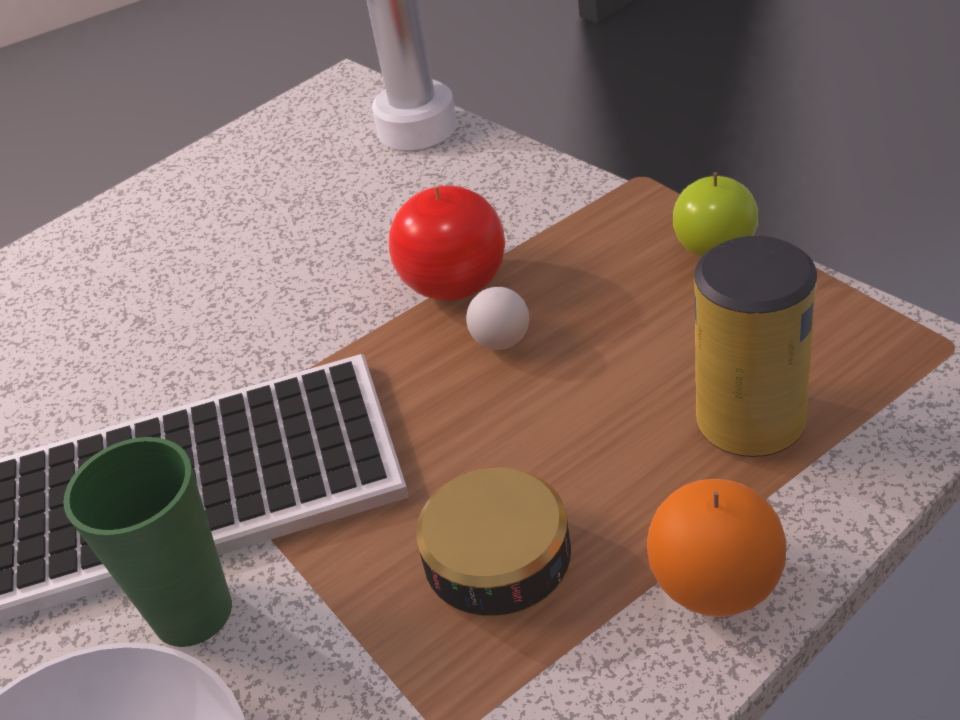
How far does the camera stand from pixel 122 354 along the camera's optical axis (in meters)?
0.859

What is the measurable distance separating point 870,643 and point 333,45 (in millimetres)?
1783

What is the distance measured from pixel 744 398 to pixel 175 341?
0.423 m

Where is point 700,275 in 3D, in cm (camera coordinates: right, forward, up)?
(12.2, 64.8, 4.7)

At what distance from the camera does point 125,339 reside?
0.872 meters

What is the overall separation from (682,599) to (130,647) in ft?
0.943

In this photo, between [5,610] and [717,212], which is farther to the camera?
[717,212]

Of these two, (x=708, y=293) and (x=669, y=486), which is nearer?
(x=708, y=293)

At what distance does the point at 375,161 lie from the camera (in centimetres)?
100.7

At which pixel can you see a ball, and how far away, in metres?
(497,318), 0.777 metres

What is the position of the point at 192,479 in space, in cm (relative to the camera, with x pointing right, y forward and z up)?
(-14.8, 60.3, -6.1)

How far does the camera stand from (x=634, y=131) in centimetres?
216.1

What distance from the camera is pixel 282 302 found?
34.61 inches

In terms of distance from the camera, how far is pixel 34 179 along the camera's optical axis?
91.50 inches

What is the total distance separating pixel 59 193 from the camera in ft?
7.455

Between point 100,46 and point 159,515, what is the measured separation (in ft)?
7.899

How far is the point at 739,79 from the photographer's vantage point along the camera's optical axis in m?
2.246

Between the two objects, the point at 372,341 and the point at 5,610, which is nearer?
the point at 5,610
